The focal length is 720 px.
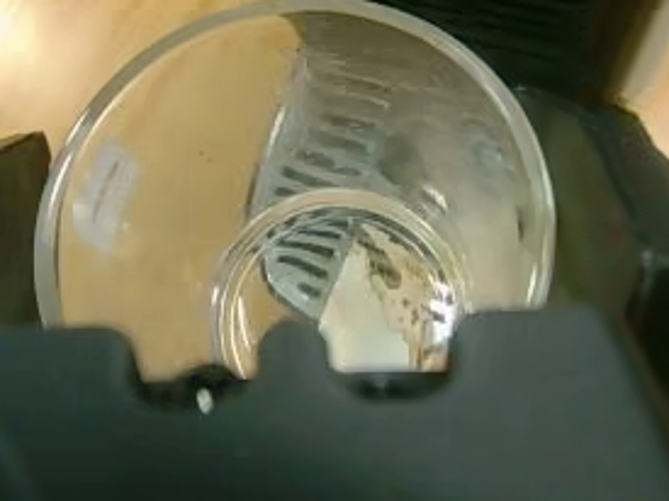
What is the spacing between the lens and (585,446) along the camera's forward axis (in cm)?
5.1

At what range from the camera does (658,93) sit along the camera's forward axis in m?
0.222

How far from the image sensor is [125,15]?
259mm

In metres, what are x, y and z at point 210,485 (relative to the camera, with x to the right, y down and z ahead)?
(-0.008, 0.015, 0.049)

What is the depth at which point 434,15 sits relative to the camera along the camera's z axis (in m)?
0.168

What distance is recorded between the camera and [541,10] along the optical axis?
0.502 feet

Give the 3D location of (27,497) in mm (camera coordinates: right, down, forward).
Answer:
(-20, 16, 48)

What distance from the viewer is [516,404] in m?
0.053

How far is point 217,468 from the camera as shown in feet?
0.163

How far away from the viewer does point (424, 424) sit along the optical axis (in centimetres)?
5.2

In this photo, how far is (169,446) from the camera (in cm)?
5.1
